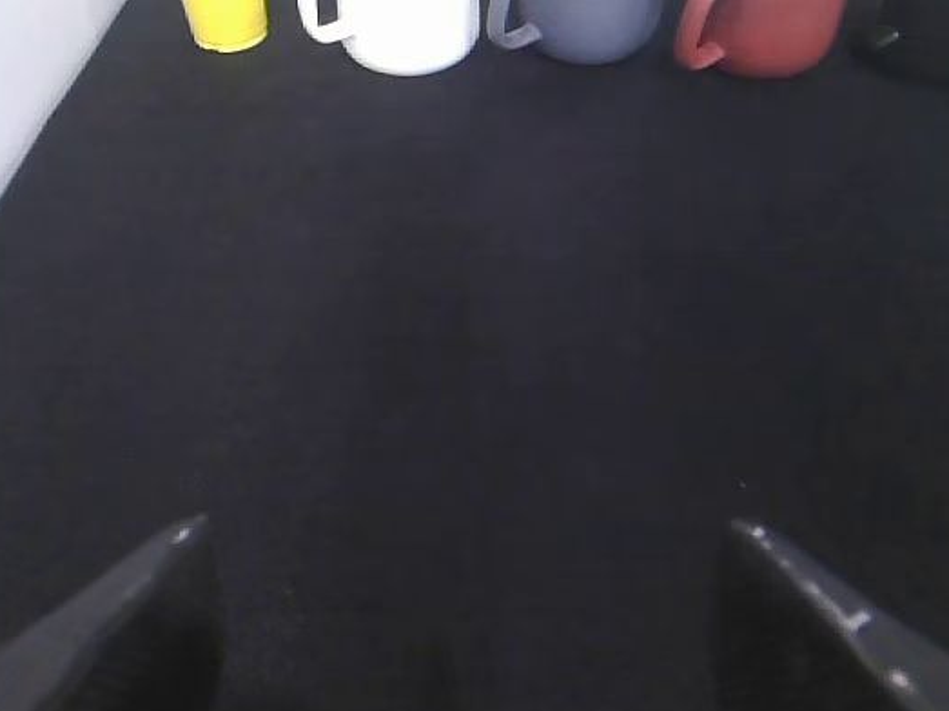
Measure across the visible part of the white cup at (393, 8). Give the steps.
True span ≈ 10.6 cm
Edges: (300, 8), (479, 8)
Span in pixels = 479 - 300 = 179 px
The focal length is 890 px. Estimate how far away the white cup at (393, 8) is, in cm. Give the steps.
Distance from the camera = focal length * true span / span in pixels = 890 * 10.6 / 179 = 52.7 cm
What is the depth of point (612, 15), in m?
0.50
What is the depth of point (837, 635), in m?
0.08
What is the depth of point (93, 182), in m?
0.45
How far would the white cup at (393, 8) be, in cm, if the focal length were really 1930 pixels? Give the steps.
Distance from the camera = focal length * true span / span in pixels = 1930 * 10.6 / 179 = 114.3 cm
